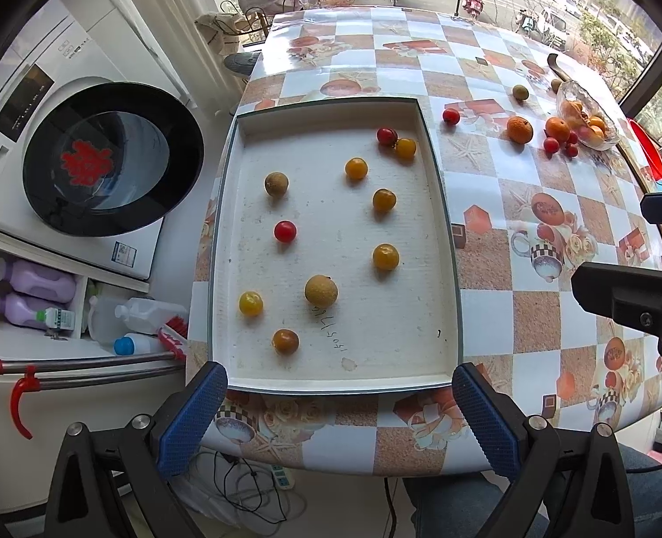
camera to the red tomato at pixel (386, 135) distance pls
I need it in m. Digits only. 0.258
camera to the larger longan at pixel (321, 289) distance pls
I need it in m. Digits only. 0.219
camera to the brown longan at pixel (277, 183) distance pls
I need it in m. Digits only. 0.253
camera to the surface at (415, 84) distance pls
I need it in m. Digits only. 0.301
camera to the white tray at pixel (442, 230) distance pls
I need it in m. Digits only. 0.229
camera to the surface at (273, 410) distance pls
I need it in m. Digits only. 0.223
